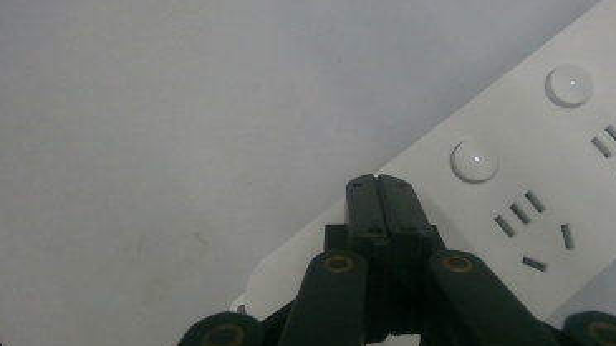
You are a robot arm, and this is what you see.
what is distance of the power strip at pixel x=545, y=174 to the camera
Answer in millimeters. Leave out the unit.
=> 117
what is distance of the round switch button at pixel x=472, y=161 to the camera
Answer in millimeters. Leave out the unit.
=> 118
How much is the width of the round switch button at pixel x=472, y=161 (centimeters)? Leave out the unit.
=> 1.4
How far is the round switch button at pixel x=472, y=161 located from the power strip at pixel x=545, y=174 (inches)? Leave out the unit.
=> 1.0
